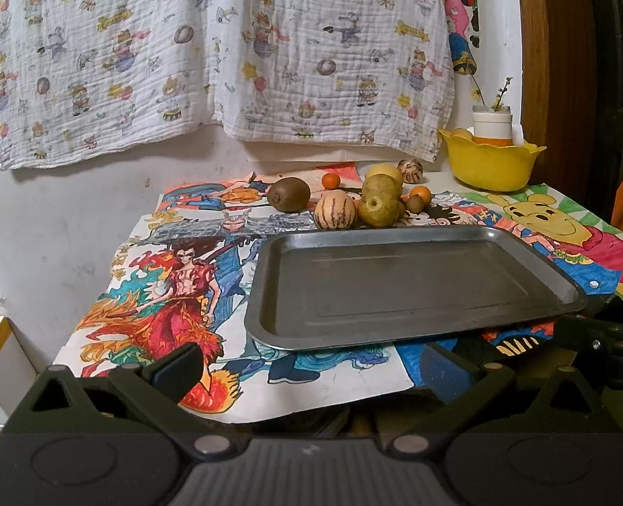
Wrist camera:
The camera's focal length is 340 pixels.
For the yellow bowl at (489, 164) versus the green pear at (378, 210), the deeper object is the yellow bowl.
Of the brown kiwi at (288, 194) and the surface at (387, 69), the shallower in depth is the brown kiwi at (288, 194).
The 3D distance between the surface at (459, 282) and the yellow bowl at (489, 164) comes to 33.9 cm.
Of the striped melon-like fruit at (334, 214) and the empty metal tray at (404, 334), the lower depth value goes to the empty metal tray.
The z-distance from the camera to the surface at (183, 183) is 62.1 cm.
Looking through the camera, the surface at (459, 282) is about 31.1 cm away.
